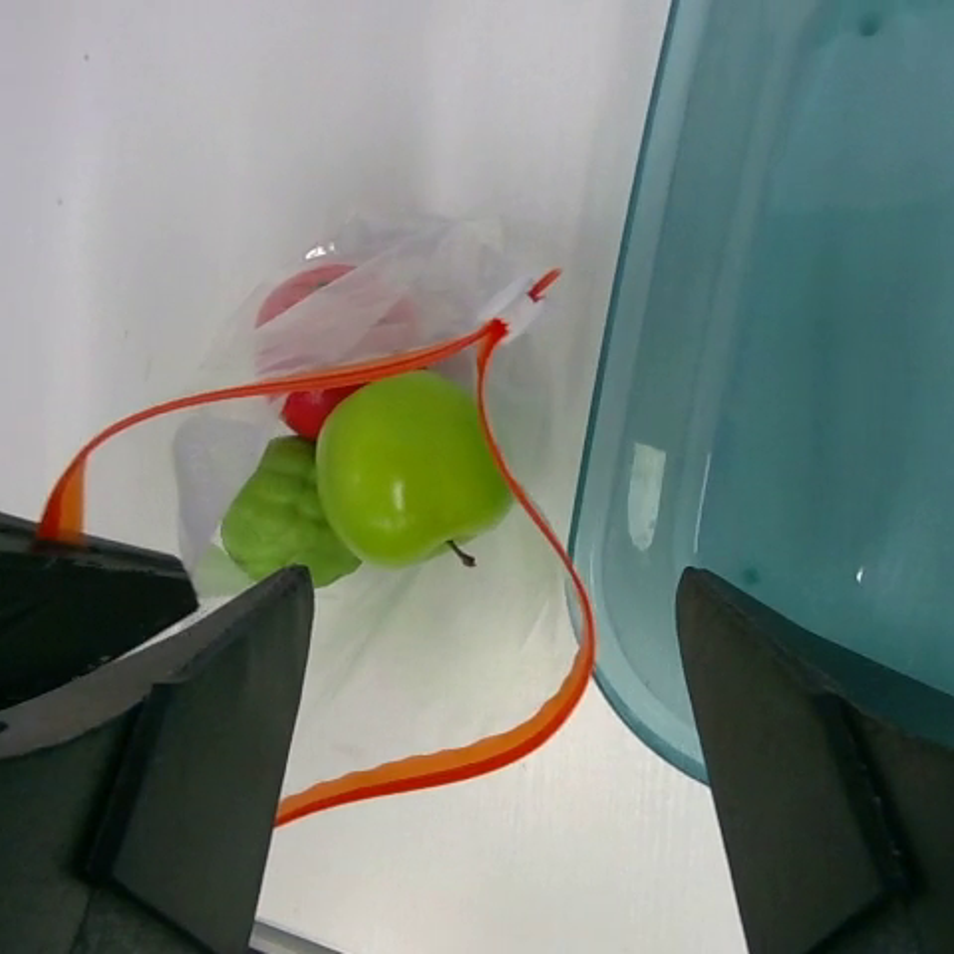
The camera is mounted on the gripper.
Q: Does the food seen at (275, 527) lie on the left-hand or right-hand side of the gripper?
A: left
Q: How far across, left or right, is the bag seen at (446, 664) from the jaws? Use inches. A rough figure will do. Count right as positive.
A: -1
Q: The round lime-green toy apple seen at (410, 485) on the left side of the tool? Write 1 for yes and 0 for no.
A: 1
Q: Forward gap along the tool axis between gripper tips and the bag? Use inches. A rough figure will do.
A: 4
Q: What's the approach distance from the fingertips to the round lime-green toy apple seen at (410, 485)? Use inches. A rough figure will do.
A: 4
